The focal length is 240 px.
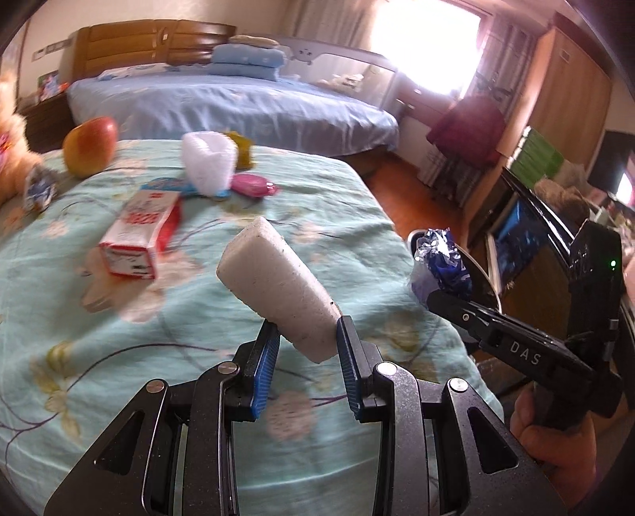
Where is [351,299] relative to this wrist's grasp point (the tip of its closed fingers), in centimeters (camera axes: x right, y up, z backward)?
(3.9, 0.2, -7.5)

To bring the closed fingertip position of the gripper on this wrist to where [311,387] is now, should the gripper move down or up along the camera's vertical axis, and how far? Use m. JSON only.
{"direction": "down", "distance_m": 0.046}

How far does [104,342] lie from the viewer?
0.377 feet

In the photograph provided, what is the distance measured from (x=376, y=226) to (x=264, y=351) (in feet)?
0.781

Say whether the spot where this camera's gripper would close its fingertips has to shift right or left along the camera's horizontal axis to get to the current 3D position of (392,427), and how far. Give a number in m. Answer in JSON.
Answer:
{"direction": "right", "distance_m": 0.023}

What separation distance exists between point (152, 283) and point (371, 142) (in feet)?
4.591

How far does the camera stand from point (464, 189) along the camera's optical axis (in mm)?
1963

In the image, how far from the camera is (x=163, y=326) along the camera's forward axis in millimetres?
140

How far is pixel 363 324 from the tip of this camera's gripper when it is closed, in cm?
7.5

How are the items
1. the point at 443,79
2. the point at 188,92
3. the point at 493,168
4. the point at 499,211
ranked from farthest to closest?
the point at 443,79 > the point at 493,168 > the point at 499,211 > the point at 188,92

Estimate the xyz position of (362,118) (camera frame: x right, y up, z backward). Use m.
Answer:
(0.285, 0.722, -1.068)

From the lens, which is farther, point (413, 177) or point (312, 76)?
point (413, 177)

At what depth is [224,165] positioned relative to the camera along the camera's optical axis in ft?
0.721

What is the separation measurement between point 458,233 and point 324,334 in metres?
1.895

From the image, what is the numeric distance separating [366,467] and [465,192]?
2529mm

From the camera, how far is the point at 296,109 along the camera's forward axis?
2.185 feet

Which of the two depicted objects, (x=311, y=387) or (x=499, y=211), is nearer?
(x=311, y=387)

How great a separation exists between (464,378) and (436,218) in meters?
1.762

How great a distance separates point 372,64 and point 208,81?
126.7 cm

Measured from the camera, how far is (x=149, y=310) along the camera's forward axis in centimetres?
14.5

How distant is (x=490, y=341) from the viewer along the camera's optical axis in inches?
4.06

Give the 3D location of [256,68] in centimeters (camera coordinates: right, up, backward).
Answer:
(-34.2, 132.8, -128.4)

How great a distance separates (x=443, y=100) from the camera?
1.751m

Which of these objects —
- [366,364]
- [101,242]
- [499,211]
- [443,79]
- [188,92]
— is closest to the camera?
[366,364]

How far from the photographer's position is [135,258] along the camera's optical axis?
0.484ft

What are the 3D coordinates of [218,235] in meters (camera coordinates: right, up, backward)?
(-0.080, 0.023, -0.215)
